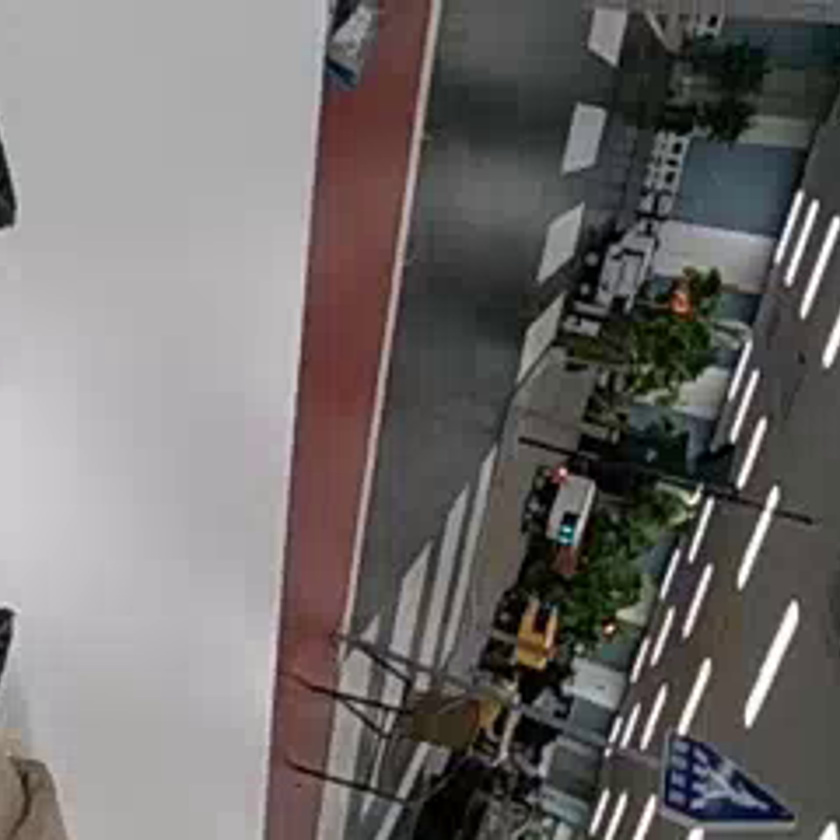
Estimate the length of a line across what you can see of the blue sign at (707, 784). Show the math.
Actual size ≈ 43.0 cm
Edge pixels: (664, 776), (777, 799)
Size in pixels = √((777 - 664)² + (799 - 776)²) = 115 px
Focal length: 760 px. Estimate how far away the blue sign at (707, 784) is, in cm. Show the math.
Depth = focal length × actual size / size in pixels = 760 × 43.0 / 115 = 284.2 cm
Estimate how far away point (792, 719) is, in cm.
516.9
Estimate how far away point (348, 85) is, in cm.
209.1
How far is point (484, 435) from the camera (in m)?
5.79
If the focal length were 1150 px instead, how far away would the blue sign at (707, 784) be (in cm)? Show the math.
Depth = focal length × actual size / size in pixels = 1150 × 43.0 / 115 = 430.0 cm
